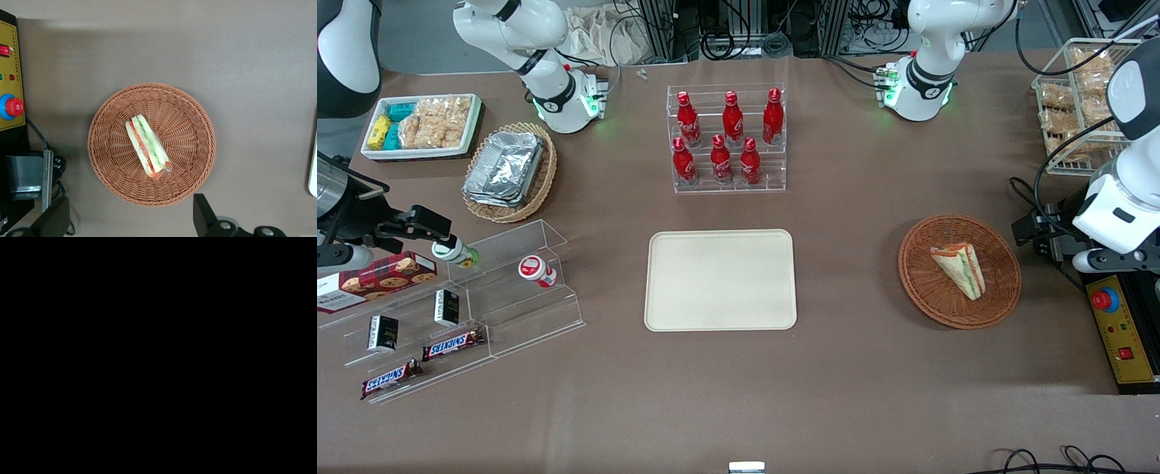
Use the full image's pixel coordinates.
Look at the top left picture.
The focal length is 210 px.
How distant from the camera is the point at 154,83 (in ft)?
1.523

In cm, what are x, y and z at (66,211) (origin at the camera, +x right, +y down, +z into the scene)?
(-6.2, 6.3, 14.3)

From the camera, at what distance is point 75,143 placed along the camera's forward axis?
553mm

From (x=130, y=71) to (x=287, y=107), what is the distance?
15.48 inches

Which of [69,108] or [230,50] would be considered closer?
[230,50]

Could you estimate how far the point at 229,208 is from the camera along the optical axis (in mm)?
558

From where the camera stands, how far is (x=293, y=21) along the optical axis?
0.482 m

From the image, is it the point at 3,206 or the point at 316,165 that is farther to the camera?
the point at 316,165

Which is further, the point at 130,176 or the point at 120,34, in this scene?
the point at 130,176

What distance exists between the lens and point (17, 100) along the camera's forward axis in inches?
19.69

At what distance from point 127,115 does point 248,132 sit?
30.2 cm

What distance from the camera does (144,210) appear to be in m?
0.572

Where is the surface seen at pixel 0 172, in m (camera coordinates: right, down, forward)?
(-0.338, 0.115, 0.459)

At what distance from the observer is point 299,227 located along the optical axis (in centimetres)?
55.4

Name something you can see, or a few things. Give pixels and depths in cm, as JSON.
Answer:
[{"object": "sandwich", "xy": [146, 146], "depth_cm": 44.7}, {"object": "basket", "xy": [189, 171], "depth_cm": 52.8}]

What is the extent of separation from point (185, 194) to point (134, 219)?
0.180 meters

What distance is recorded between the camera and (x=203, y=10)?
0.489 meters

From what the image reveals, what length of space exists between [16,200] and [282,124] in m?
0.670
